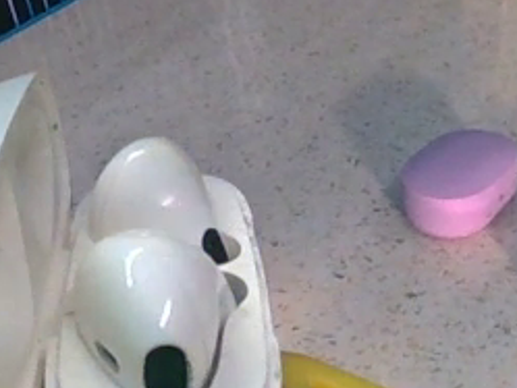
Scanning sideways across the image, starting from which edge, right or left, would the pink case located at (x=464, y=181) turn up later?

Left

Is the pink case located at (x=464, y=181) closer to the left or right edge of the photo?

Right

